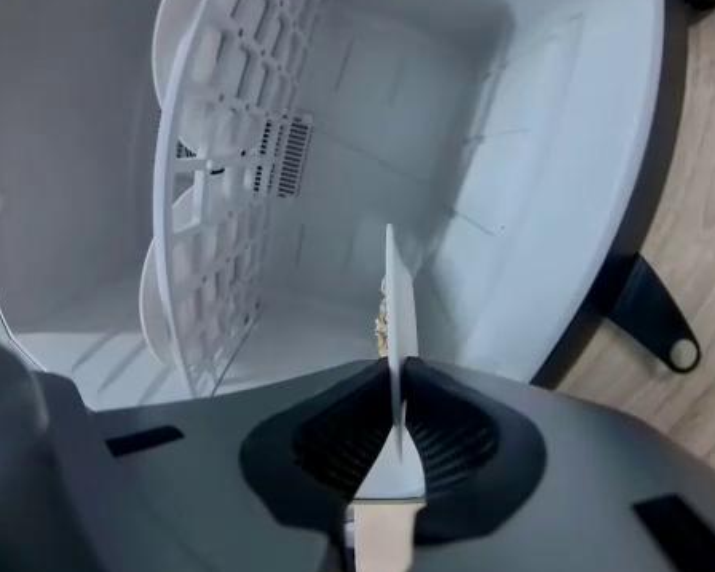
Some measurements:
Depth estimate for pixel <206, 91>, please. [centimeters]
8.3 centimeters.
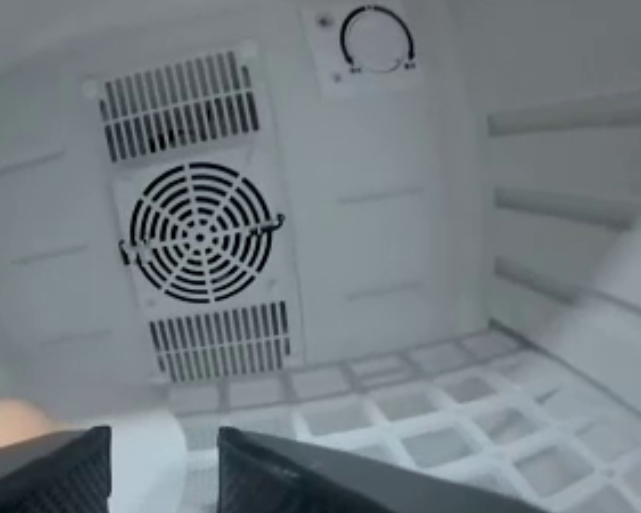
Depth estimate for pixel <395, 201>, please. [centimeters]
21.4 centimeters.
